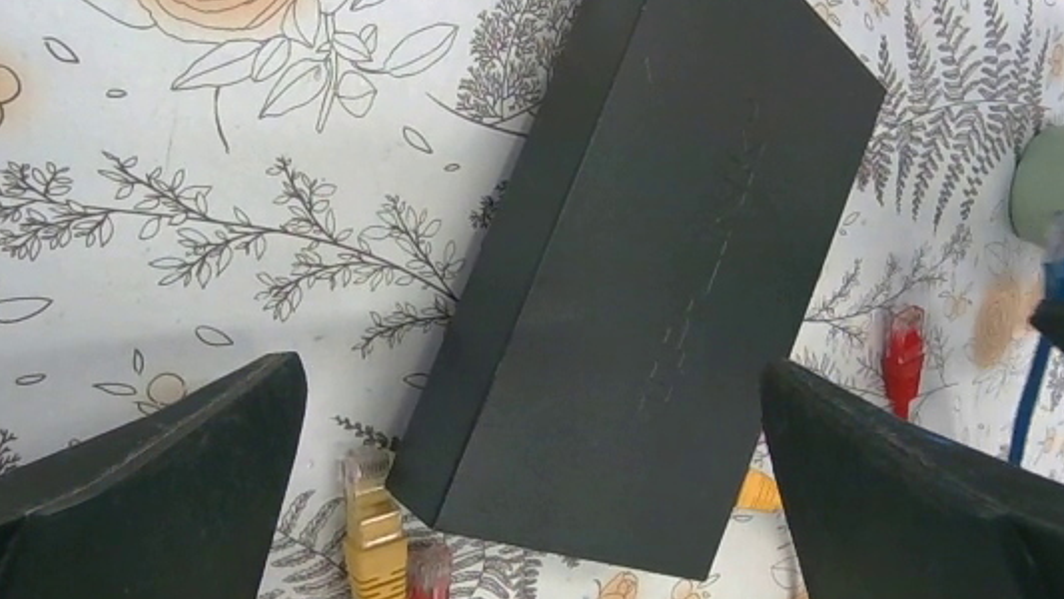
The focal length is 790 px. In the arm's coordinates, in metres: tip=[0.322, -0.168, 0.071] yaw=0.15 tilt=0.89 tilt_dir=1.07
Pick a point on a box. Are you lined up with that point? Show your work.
Box: at (585, 424)
Going straight down, the gripper lands at: (405, 319)
Error right in the image ≈ 0.031 m
Error up in the image ≈ -0.024 m
Image right, in the arm's axes = (cos(yaw), sin(yaw)) = (cos(0.15), sin(0.15)) = (0.989, 0.149)
Image up, in the arm's axes = (-sin(yaw), cos(yaw)) = (-0.149, 0.989)
Move = error right × image right + error up × image up = 0.031 × (0.989, 0.149) + (-0.024) × (-0.149, 0.989) = (0.034, -0.019) m
New position = tip + move = (0.322, -0.168) + (0.034, -0.019) = (0.356, -0.187) m
Distance to move = √(0.034² + (-0.019)²) = 0.039 m
Lined up (within 0.02 m)? 0.039 ≥ 0.02, so no
